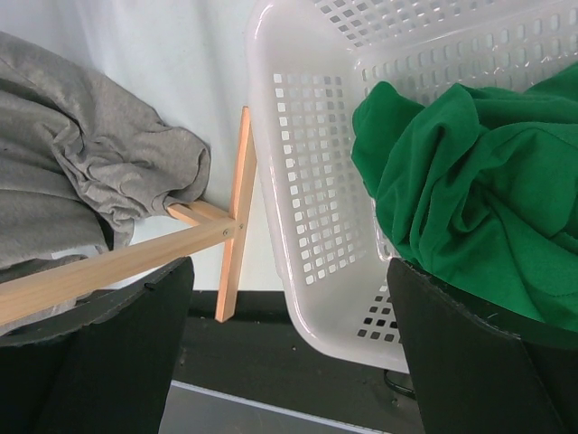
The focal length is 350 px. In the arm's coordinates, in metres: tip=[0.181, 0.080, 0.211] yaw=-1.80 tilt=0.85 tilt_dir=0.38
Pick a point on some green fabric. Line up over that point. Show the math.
Green fabric: pixel (470, 175)
Where the gripper would land: (375, 216)
Error right in the picture ~ 0.058 m
Error up in the picture ~ 0.033 m
Picture right, in the arm's axes = (cos(yaw), sin(yaw)) = (cos(-1.80), sin(-1.80)) = (-0.227, -0.974)
Picture up, in the arm's axes = (-sin(yaw), cos(yaw)) = (0.974, -0.227)
Move = error right * picture right + error up * picture up = 0.058 * (-0.227, -0.974) + 0.033 * (0.974, -0.227) = (0.019, -0.064) m
Target = tip + move = (0.181, 0.080) + (0.019, -0.064) = (0.200, 0.016) m
Distance to move = sqrt(0.019**2 + (-0.064)**2) = 0.067 m
Lined up to begin with (within 0.02 m)? 0.067 >= 0.02, so no
